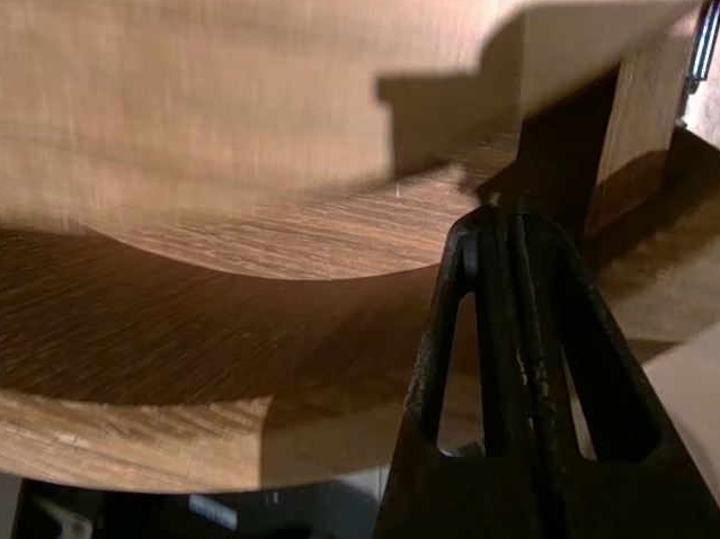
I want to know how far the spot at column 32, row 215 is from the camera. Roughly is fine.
0.16 meters
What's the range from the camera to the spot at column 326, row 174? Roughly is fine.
0.14 meters
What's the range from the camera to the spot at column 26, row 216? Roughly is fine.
0.16 meters
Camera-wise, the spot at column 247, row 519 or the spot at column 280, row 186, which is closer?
The spot at column 280, row 186
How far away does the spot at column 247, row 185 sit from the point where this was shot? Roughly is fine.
0.14 meters
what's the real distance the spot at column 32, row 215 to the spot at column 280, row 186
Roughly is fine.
0.05 meters
